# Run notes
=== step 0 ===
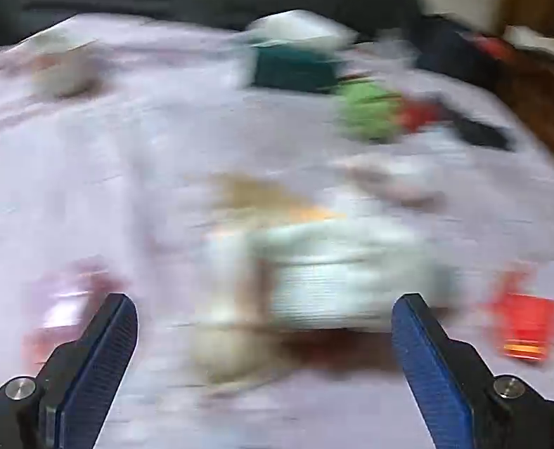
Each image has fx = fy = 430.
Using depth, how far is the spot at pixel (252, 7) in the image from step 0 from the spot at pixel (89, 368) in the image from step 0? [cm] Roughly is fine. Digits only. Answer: 161
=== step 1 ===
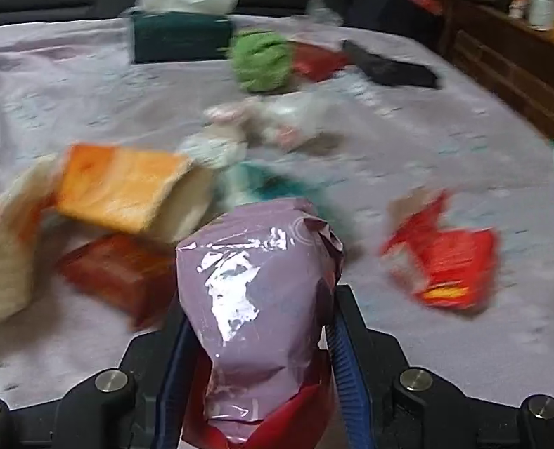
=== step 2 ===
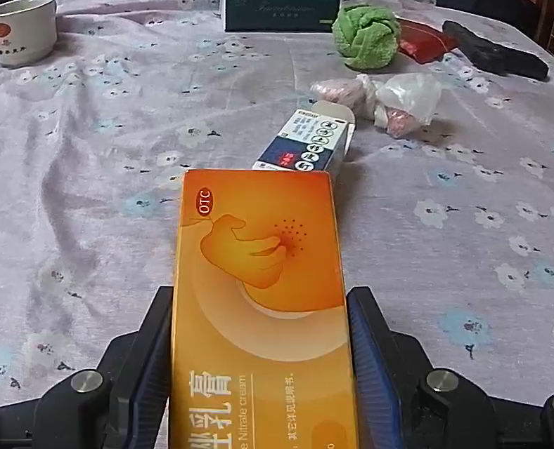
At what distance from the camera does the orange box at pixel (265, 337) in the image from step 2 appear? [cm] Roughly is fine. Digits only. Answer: 11
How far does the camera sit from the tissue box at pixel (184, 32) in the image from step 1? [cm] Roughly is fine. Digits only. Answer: 51
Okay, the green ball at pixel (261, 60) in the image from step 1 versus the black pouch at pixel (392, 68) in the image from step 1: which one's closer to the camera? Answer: green ball
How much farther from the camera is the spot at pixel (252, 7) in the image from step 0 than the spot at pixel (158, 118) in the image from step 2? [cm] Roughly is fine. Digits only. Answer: 114
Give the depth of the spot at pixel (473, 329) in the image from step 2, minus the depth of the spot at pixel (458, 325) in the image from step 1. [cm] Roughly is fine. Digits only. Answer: -4
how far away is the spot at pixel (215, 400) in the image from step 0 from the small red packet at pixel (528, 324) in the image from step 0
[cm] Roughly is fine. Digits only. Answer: 24
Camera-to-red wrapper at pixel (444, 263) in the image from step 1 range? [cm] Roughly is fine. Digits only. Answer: 25
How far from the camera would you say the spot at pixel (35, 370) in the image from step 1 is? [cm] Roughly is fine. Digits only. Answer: 17
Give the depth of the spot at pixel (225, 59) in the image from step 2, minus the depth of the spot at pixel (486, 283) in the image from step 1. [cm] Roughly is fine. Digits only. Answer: 16
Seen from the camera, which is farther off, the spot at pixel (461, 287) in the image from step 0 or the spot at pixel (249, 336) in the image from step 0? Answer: spot at pixel (461, 287) in the image from step 0
